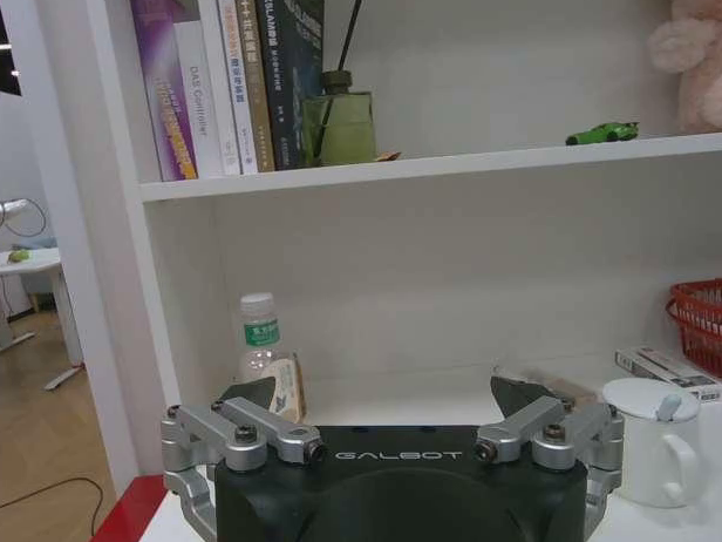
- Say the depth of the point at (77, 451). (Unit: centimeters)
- 202.0 centimeters
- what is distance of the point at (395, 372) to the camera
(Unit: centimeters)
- 78.2 centimeters
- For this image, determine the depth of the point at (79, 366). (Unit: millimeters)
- 2929 millimeters
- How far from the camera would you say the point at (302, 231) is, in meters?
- 0.736 meters
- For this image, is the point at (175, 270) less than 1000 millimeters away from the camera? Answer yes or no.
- yes
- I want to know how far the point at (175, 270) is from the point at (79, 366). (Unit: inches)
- 115.0 inches
